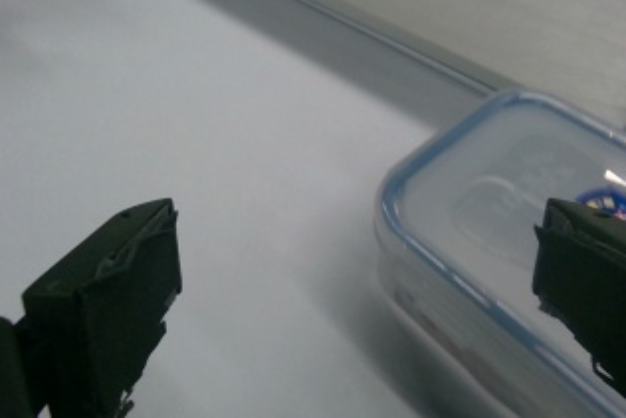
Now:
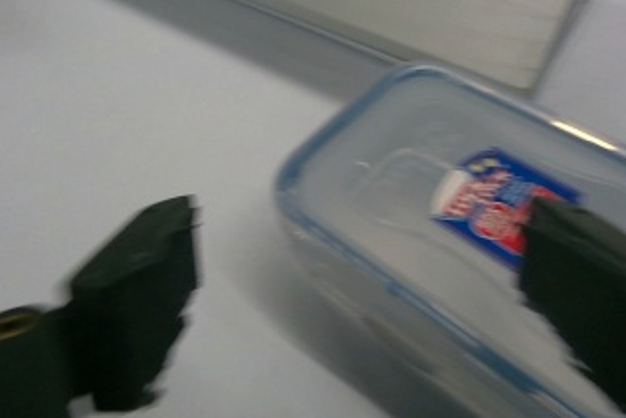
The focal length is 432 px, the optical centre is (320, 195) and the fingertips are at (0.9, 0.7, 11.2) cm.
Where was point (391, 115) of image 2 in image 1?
[497, 141]
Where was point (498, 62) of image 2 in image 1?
[593, 99]
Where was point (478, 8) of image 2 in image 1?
[570, 43]
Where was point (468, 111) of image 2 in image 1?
[579, 146]
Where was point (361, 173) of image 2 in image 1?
[466, 196]
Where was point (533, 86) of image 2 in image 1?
out of view
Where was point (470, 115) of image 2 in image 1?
[582, 150]
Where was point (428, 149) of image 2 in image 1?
[537, 180]
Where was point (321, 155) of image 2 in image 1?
[424, 173]
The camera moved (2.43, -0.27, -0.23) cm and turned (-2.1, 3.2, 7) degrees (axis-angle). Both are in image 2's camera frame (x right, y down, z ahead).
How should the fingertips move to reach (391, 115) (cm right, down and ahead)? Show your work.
In image 1: (497, 141)
Lens distortion: small
Without the rotation = (497, 141) rotated by (2.1, -3.2, -7) degrees = (462, 107)
Disparity in x = 462 − 391 = 71 px
Pixels from centre = 462 − 320 = 142 px
Depth = (focal length × move right − pixels from centre × move ahead) ÷ disparity = (432 × 2.43 − 142 × (-0.23)) ÷ 71 = (1049.76 − (-32.66)) ÷ 71 = 1082.42 ÷ 71 = 15.2 cm
Right of the camera = (x − centre x) × depth ÷ focal length = (391 − 320) × 15.2 ÷ 432 = 2.5 cm
Down from the camera = (y − centre y) × depth ÷ focal length = (115 − 195) × 15.2 ÷ 432 = -2.8 cm
Offset = (right, down, depth) − fingertips = (2.5, -2.8, 15.2) − (0.9, 0.7, 11.2) = (1.6, -3.5, 4.0) cm
Between the fingers? no
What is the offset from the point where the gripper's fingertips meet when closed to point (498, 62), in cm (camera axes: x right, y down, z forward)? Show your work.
In image 1: (593, 99)
Lens distortion: small
Without the rotation = (593, 99) rotated by (2.1, -3.2, -7) degrees = (549, 55)
Disparity in x = 549 − 498 = 51 px
Pixels from centre = 549 − 320 = 229 px
Depth = (focal length × move right − pixels from centre × move ahead) ÷ disparity = (432 × 2.43 − 229 × (-0.23)) ÷ 51 = (1049.76 − (-52.67)) ÷ 51 = 1102.43 ÷ 51 = 21.6 cm
Right of the camera = (x − centre x) × depth ÷ focal length = (498 − 320) × 21.6 ÷ 432 = 8.9 cm
Down from the camera = (y − centre y) × depth ÷ focal length = (62 − 195) × 21.6 ÷ 432 = -6.7 cm
Offset = (right, down, depth) − fingertips = (8.9, -6.7, 21.6) − (0.9, 0.7, 11.2) = (8.0, -7.4, 10.4) cm
Between the fingers? no
